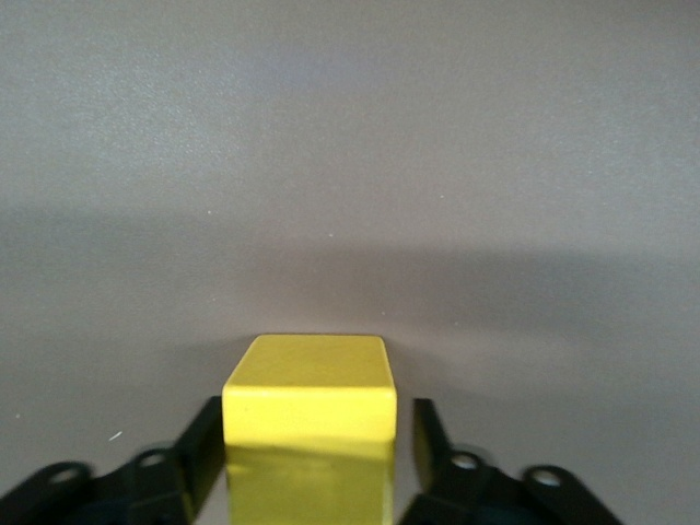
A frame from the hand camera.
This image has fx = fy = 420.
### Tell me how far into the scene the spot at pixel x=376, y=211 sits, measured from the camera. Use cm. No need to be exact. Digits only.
16

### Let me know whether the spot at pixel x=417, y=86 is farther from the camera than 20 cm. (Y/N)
N.

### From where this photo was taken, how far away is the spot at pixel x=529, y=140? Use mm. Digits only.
152

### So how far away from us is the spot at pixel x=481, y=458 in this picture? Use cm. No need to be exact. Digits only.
11

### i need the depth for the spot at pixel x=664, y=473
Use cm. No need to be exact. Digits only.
17

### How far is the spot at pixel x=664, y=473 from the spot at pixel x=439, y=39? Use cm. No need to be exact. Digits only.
19

